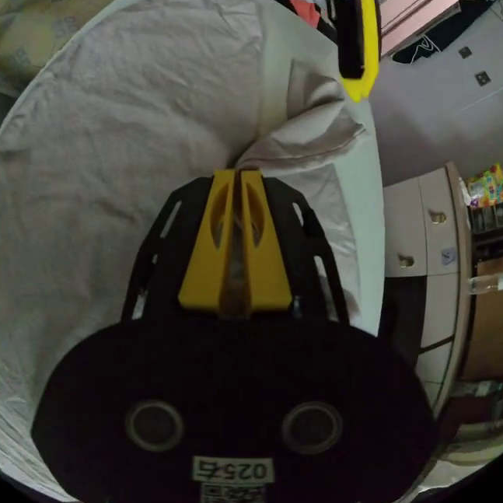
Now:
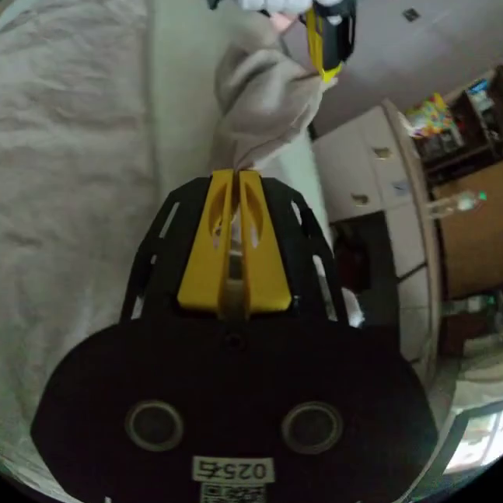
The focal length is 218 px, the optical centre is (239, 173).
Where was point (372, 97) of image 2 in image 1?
[437, 158]
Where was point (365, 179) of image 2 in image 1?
[416, 240]
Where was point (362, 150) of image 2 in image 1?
[419, 210]
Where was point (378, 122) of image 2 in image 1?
[439, 184]
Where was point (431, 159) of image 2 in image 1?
[482, 232]
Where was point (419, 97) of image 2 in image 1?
[481, 165]
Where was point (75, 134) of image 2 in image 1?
[190, 129]
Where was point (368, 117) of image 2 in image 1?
[430, 178]
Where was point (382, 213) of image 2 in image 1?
[424, 279]
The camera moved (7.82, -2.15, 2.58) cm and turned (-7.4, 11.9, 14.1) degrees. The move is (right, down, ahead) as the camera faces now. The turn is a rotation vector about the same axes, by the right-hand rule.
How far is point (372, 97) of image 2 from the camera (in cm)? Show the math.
In image 1: (437, 158)
Lens distortion: too large to triangulate
Depth ≈ 159.5 cm
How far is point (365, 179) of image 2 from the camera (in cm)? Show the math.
In image 1: (416, 240)
Lens distortion: too large to triangulate
Depth ≈ 109.7 cm
